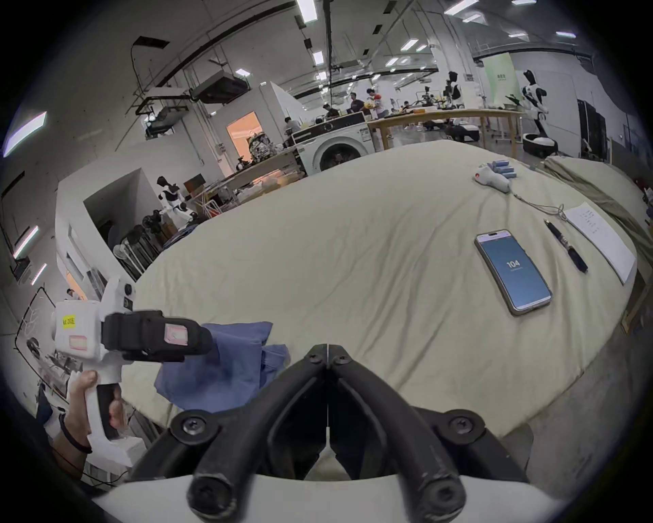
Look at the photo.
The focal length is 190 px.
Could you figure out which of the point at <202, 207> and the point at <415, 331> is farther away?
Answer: the point at <202, 207>
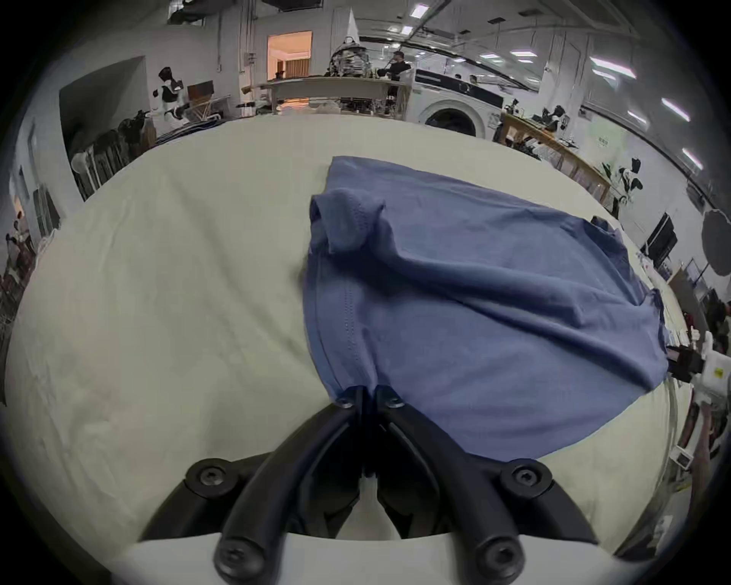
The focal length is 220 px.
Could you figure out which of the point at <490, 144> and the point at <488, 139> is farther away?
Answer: the point at <488, 139>
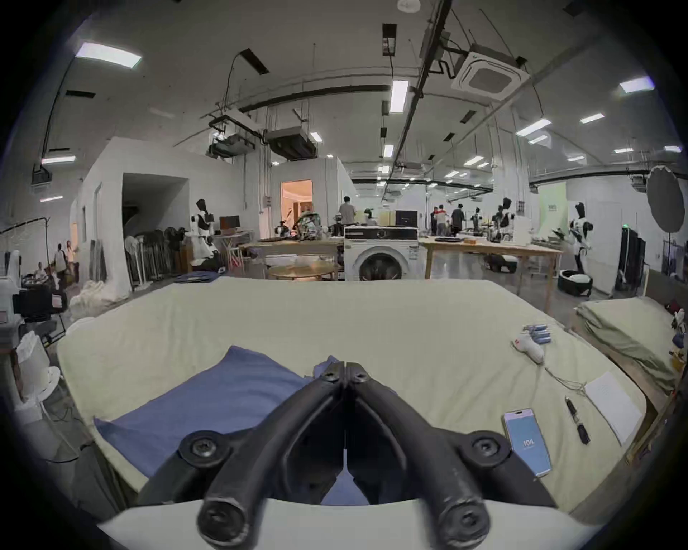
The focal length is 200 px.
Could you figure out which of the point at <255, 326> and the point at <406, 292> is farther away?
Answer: the point at <406, 292>
